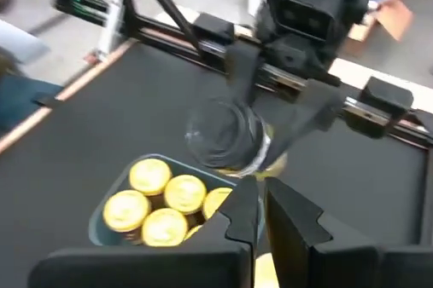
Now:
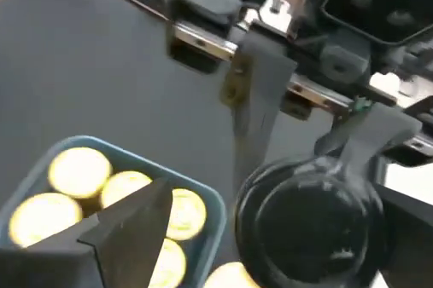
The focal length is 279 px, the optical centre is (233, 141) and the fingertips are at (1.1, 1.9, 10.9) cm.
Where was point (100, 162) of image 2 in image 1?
[163, 167]
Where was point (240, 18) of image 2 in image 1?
[233, 33]
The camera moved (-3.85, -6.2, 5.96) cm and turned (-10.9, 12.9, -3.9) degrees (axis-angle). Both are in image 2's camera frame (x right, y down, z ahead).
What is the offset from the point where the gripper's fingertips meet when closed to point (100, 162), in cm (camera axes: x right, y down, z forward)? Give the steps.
Same point in image 1: (163, 167)
Lens distortion: small
Without the rotation = (163, 167) rotated by (10.9, -12.9, 3.9) degrees = (91, 106)
Shift in y = 106 - 162 = -56 px
Pixels from centre = 106 - 141 = -35 px
Depth = (focal length · move down - pixels from centre · move ahead) / shift = (279 · (-6.2) - (-35) · 5.96) / (-56) = (-1729.8 - (-208.6)) / (-56) = -1521.2 / (-56) = 27.2 cm
Right of the camera = (x - centre x) · depth / focal length = (100 - 233) · 27.2 / 279 = -13.0 cm
Down from the camera = (y - centre y) · depth / focal length = (162 - 141) · 27.2 / 279 = 2.0 cm
From the fingertips = (right, down, depth) - fingertips = (-13.0, 2.0, 27.2) - (1.1, 1.9, 10.9) = (-14.1, 0.1, 16.3) cm
Is that point where the fingertips would close? no
